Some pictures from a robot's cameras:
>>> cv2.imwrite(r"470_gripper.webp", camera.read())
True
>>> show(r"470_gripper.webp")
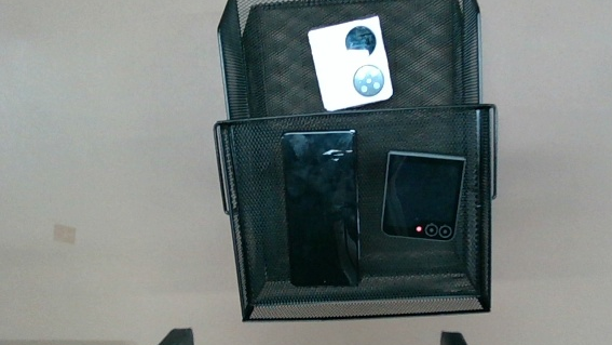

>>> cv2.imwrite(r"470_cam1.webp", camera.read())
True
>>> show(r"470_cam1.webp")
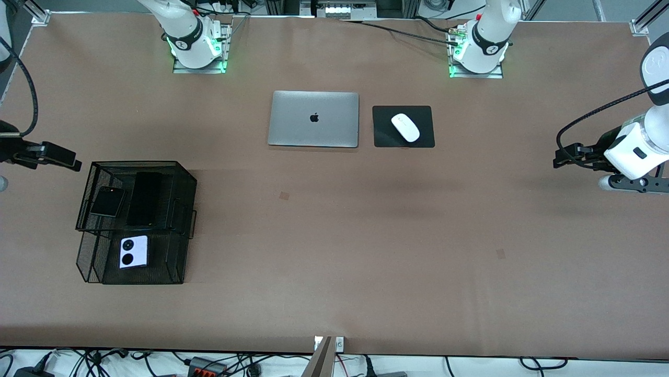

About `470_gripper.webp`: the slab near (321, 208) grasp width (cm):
7.0
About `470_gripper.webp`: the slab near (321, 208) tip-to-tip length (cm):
15.3
